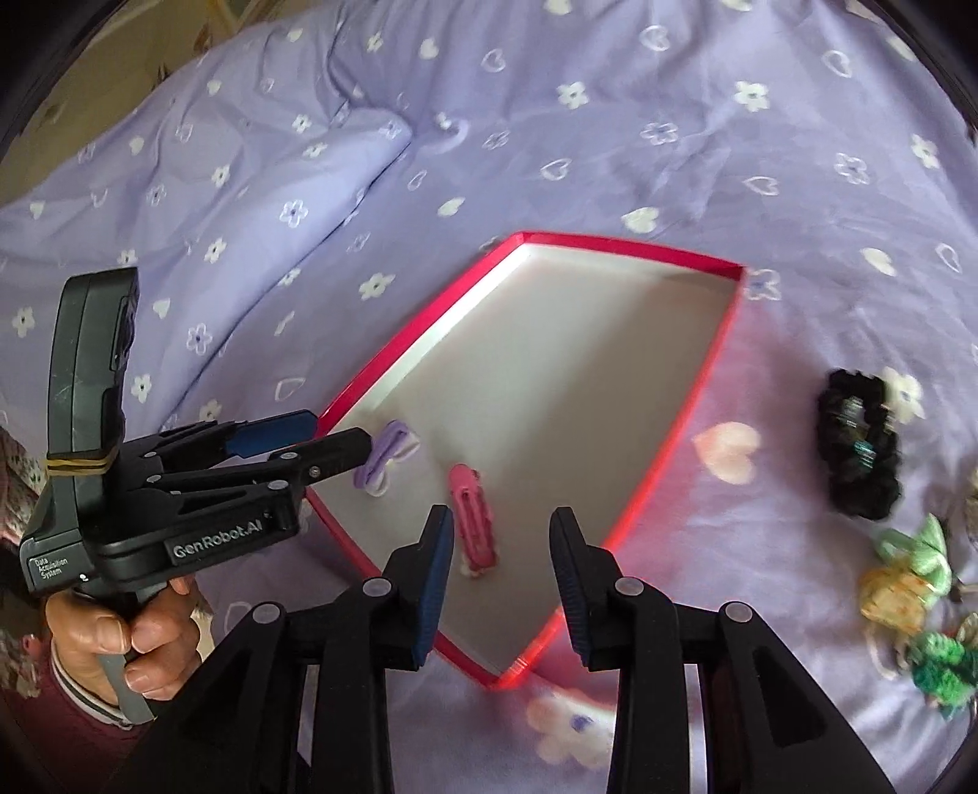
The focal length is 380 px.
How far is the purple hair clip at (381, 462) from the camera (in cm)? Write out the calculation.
Real size ≈ 5.0 cm
Edge pixels: (360, 490), (408, 427)
Size in the image = sqrt((408 - 360)^2 + (490 - 427)^2) = 79 px
Depth = focal length * real size / size in the image = 380 * 5.0 / 79 = 24.1 cm
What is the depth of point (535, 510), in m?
0.187
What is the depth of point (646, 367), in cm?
21.9
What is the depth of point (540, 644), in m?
0.122
